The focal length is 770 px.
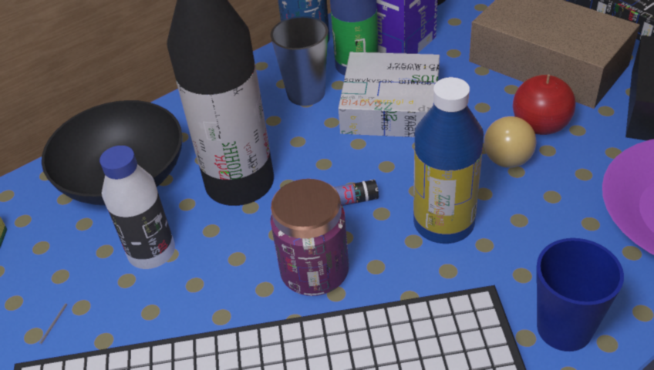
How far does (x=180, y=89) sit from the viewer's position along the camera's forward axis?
722 mm

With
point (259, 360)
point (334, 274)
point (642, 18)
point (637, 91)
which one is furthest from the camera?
point (642, 18)

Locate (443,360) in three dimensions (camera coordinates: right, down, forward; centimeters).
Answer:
(9.8, 14.8, 65.2)

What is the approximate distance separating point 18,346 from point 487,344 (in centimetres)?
42.3

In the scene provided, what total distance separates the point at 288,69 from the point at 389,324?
1.103 ft

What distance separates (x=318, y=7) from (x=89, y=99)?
509 mm

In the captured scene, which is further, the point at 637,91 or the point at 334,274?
the point at 637,91

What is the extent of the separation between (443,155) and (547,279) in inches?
5.47

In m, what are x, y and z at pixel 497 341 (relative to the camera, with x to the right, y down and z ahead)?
(0.144, 0.133, 0.657)

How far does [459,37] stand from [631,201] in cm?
33.1

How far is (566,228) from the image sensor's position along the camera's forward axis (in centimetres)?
76.0

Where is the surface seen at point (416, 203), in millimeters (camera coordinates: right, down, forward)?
(86, 18, 747)

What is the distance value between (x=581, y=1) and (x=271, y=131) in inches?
17.40

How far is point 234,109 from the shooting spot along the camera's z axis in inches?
28.47

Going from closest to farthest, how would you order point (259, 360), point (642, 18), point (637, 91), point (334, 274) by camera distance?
1. point (259, 360)
2. point (334, 274)
3. point (637, 91)
4. point (642, 18)

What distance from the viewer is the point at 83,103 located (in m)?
1.269

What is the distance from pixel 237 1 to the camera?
1.351 meters

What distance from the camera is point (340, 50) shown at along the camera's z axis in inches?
36.55

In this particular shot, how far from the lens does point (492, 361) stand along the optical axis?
648 mm

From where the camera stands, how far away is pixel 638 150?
79.8 centimetres

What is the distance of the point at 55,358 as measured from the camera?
681 mm

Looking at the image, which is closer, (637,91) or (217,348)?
(217,348)

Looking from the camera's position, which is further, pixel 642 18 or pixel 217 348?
pixel 642 18
